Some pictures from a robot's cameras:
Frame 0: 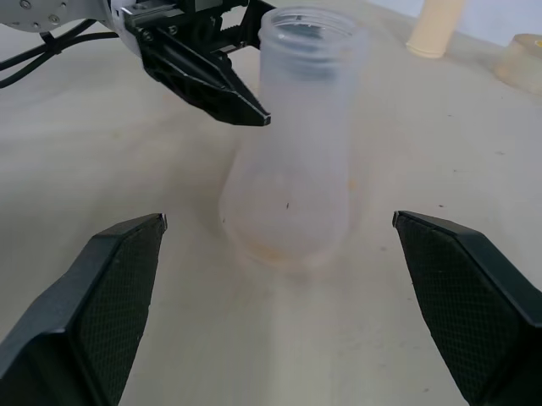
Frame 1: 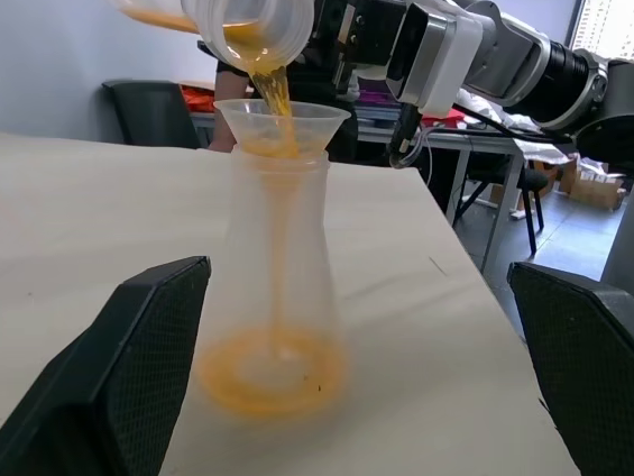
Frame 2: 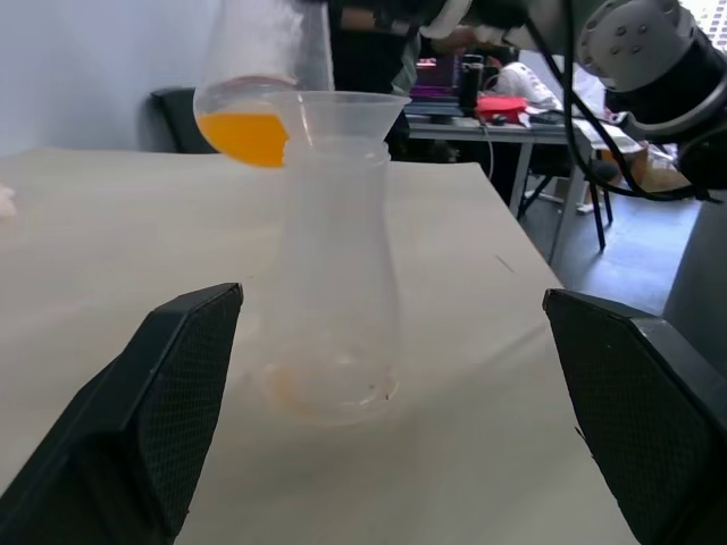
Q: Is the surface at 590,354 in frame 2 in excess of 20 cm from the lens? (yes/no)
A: no
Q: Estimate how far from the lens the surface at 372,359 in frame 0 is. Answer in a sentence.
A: The surface at 372,359 in frame 0 has a depth from the camera of 16.5 cm.
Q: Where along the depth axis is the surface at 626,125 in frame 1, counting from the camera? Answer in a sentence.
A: The picture puts the surface at 626,125 in frame 1 at a depth of 29.8 cm.
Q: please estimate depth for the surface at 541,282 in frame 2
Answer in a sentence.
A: The surface at 541,282 in frame 2 has a depth from the camera of 38.1 cm.
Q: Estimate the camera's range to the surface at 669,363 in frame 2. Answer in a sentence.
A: The surface at 669,363 in frame 2 appears at a camera distance of 6.4 cm.
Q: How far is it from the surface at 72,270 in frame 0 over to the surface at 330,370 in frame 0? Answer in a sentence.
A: The distance separating the surface at 72,270 in frame 0 and the surface at 330,370 in frame 0 is roughly 13.8 cm.
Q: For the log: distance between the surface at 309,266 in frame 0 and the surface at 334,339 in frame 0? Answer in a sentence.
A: The surface at 309,266 in frame 0 and the surface at 334,339 in frame 0 are 4.7 cm apart.
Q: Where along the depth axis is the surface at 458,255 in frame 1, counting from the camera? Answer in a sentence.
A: The camera depth at the surface at 458,255 in frame 1 is 45.2 cm.
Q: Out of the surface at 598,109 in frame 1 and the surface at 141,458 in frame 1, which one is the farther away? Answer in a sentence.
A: Between the surface at 598,109 in frame 1 and the surface at 141,458 in frame 1, the more distant from the lens is the surface at 598,109 in frame 1.
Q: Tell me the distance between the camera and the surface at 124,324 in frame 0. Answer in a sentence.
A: Measured from the camera, the surface at 124,324 in frame 0 is 7.1 cm away.
